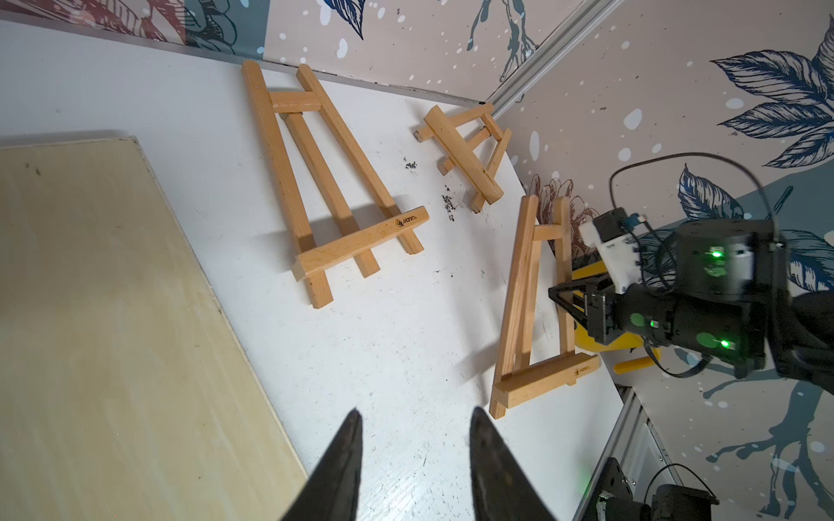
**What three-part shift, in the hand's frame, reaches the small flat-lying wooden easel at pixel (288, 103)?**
Left 152 millimetres, up 80 millimetres, forward 329 millimetres

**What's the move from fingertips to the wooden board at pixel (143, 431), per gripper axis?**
Left 186 millimetres, down 103 millimetres, forward 66 millimetres

